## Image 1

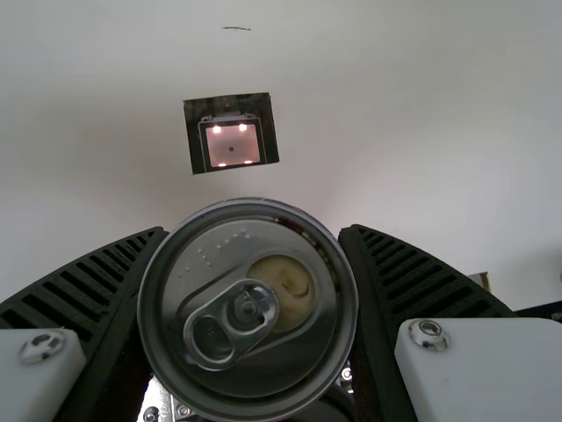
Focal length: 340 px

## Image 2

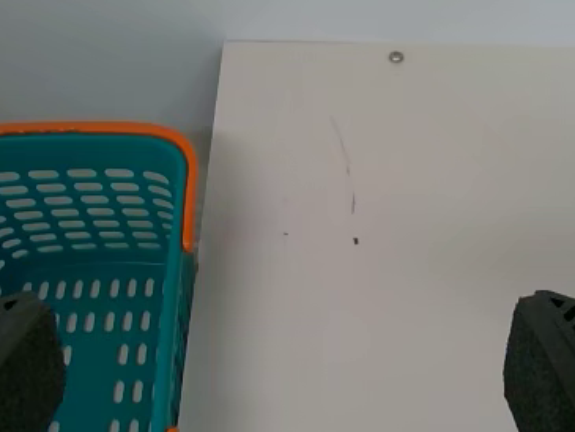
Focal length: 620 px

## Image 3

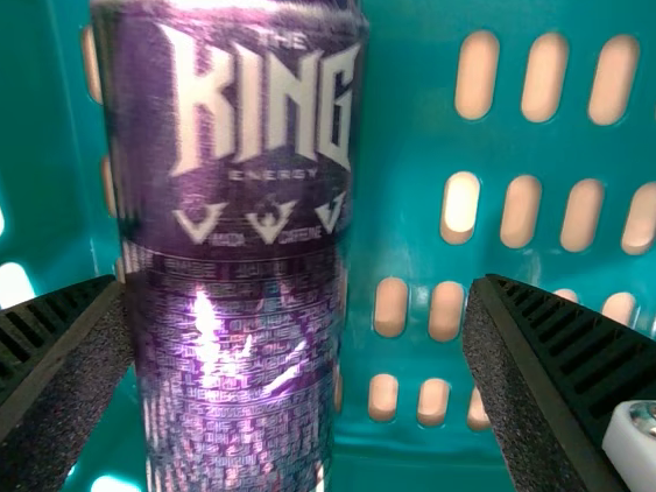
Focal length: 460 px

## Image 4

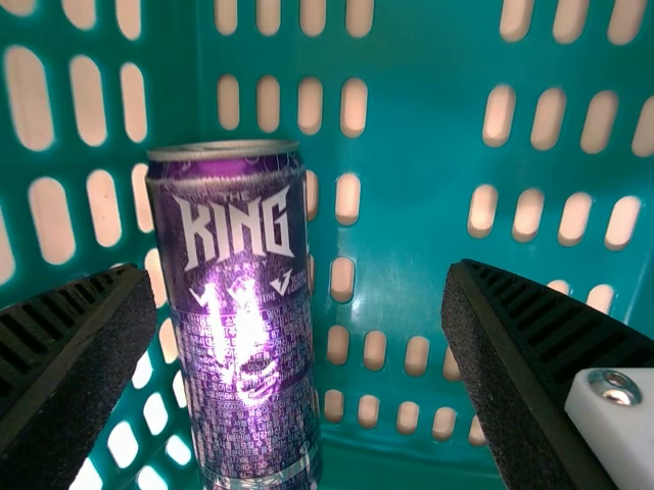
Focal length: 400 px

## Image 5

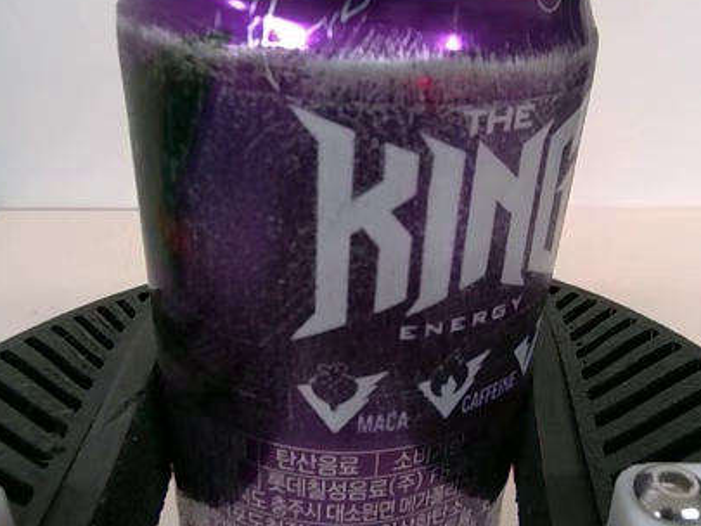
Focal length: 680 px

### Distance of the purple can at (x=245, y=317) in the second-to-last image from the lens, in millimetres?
134 mm.

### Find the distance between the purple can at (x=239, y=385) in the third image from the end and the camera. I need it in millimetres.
100 mm.

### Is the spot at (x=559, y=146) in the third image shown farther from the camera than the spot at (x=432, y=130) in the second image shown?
No.

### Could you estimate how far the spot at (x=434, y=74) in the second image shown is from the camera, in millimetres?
588 mm.

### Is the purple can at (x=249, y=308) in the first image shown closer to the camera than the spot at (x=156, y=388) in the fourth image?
Yes.

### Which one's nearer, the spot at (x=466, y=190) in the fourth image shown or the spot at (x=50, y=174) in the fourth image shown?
The spot at (x=50, y=174) in the fourth image shown.

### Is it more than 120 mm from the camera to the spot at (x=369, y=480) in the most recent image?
No.

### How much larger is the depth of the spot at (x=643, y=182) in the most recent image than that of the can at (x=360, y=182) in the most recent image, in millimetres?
273 mm.

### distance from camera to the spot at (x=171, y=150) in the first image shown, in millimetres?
270 mm.

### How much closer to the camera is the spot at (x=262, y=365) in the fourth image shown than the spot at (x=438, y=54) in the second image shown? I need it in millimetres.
460 mm.

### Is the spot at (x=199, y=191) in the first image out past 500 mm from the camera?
No.

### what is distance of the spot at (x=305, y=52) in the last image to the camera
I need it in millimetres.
62 mm.

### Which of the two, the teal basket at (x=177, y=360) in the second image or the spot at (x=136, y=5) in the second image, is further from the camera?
The spot at (x=136, y=5) in the second image.

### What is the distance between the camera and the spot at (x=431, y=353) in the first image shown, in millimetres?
64 mm.

